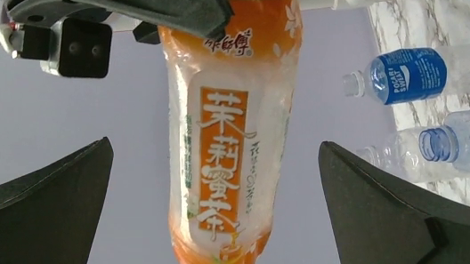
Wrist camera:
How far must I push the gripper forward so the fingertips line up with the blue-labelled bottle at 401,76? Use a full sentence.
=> The axial distance from the jaws to the blue-labelled bottle at 401,76 is 20.9 cm.
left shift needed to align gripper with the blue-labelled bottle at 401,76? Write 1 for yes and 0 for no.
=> 0
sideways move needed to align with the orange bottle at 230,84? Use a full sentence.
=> The left/right displacement of the orange bottle at 230,84 relative to the tool tip is 0.7 cm to the right.
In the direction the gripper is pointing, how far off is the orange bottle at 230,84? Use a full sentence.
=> Projected onto the approach axis, the distance from the fingertips to the orange bottle at 230,84 comes to 1.8 cm.
